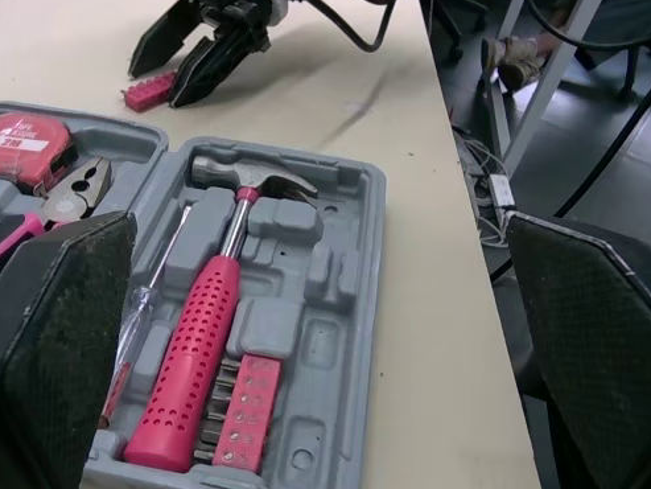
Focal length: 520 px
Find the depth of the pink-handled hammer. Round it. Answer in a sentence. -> The pink-handled hammer lies at roughly 20 cm from the camera.
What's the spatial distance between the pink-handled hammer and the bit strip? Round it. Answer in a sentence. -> distance from the pink-handled hammer to the bit strip is roughly 3 cm
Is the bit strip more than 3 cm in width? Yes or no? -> No.
